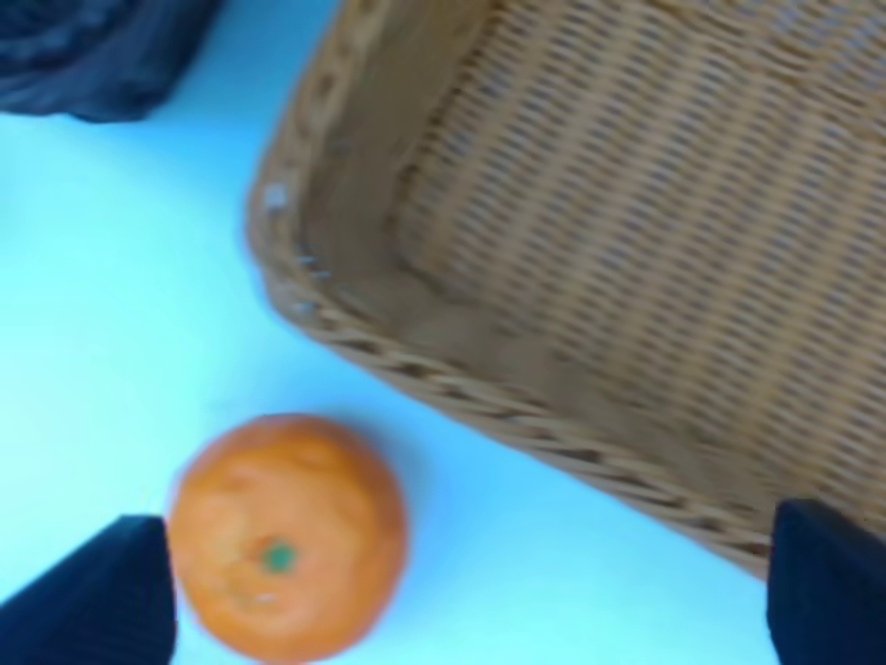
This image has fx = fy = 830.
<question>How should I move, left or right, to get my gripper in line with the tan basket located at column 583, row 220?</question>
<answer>Right</answer>
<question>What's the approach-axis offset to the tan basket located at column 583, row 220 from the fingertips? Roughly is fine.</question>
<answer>Approximately 7 in</answer>
